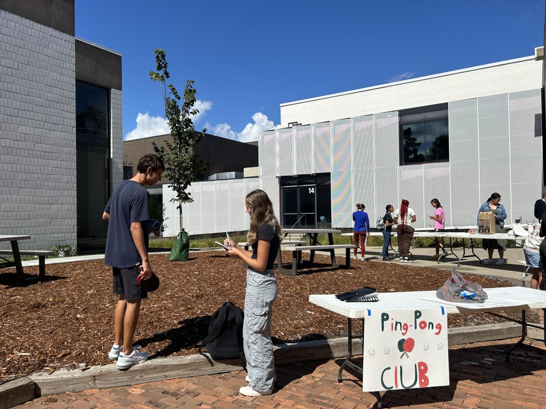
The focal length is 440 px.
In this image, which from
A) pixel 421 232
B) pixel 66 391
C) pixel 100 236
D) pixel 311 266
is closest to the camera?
pixel 66 391

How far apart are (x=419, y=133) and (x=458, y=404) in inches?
855

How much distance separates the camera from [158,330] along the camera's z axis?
4961 millimetres

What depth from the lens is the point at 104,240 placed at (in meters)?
15.9

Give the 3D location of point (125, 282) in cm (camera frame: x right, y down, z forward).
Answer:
(-133, 71, 393)

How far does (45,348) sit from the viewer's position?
4.34m

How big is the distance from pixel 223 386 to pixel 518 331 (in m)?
3.92

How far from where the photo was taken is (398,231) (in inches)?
485

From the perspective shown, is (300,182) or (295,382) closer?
(295,382)

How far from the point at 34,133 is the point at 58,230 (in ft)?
10.0

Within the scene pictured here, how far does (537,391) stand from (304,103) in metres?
33.0

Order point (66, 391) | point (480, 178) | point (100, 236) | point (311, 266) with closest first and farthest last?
1. point (66, 391)
2. point (311, 266)
3. point (100, 236)
4. point (480, 178)

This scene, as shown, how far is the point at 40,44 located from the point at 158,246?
9.24 metres

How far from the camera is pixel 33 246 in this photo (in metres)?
13.0

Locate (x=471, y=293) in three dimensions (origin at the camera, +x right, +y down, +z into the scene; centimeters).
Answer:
(180, 81, 397)

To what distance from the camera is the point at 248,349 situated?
3861 mm

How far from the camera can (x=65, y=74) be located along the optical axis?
46.3 ft

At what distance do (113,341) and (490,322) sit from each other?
15.6 feet

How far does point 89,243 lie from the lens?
15352 mm

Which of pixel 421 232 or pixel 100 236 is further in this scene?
pixel 100 236

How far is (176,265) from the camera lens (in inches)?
373

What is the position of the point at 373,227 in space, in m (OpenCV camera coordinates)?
(5.84, 1.36, 25.44)

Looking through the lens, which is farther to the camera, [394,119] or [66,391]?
[394,119]
